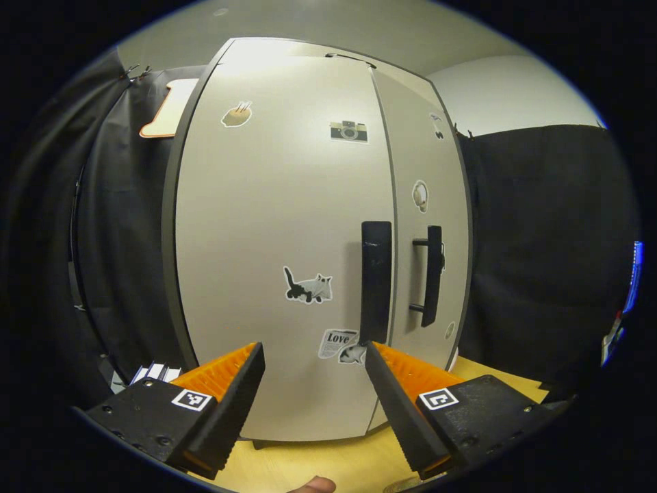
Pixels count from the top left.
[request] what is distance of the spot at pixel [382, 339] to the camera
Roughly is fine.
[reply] Roughly 21 centimeters.
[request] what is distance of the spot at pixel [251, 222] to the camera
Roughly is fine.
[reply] Roughly 19 centimeters.
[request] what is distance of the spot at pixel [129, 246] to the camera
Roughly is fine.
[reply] Roughly 41 centimeters.
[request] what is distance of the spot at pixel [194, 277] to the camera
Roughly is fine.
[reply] Roughly 18 centimeters.
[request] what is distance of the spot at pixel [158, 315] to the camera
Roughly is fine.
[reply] Roughly 45 centimeters.
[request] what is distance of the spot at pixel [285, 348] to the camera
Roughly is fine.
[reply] Roughly 20 centimeters.
